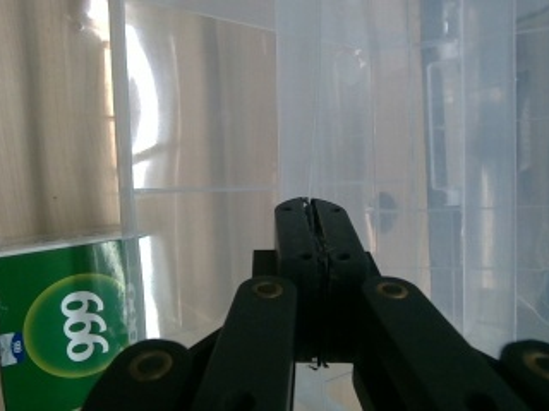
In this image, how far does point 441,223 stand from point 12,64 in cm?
46.5

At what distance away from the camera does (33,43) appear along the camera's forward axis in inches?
9.51

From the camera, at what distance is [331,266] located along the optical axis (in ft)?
0.267

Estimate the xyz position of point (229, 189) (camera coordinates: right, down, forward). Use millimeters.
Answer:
(-39, -14, 323)

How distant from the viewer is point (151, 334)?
0.947ft

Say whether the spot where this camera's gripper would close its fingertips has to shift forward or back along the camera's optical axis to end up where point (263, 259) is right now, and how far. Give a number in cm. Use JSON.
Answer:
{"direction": "back", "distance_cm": 1.8}

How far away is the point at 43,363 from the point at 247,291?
16.8cm

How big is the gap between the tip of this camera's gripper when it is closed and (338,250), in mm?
27

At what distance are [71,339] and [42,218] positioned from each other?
0.098m

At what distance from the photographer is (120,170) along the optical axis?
27.3cm

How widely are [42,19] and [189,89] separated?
107mm

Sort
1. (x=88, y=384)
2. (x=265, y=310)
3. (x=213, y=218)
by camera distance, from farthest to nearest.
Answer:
(x=213, y=218) > (x=88, y=384) > (x=265, y=310)

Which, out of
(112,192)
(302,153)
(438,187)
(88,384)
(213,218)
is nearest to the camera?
(88,384)

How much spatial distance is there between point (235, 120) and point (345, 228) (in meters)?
0.249

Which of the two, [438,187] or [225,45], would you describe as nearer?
[225,45]

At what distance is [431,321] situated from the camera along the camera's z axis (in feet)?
0.206

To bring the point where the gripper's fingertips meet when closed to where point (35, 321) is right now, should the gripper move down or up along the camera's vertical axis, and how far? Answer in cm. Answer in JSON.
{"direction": "down", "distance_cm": 4.8}

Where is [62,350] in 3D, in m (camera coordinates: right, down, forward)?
(-0.108, 0.074, 0.187)

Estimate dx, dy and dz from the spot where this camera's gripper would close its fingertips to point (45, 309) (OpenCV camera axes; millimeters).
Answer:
(-122, 43, 70)

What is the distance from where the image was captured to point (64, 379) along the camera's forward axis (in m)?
0.188

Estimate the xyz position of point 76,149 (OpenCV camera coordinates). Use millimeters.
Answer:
(-138, -39, 257)

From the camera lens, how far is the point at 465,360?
0.054 metres

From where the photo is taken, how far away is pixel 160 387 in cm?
5.2

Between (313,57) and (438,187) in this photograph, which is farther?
(438,187)

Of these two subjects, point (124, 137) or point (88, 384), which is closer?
point (88, 384)

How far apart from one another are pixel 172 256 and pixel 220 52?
175 mm

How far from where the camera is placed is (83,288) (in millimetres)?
191
